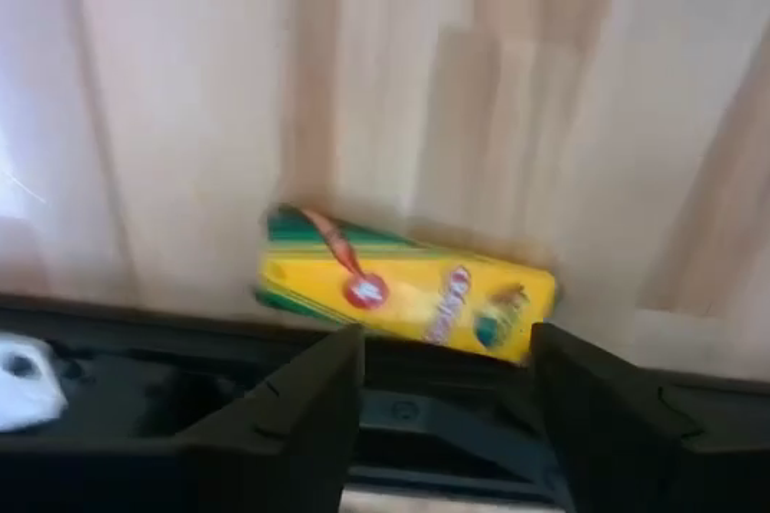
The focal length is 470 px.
How long is it, the yellow crayon box?
A) 9.6 centimeters
B) 18.7 centimeters
A) 9.6 centimeters

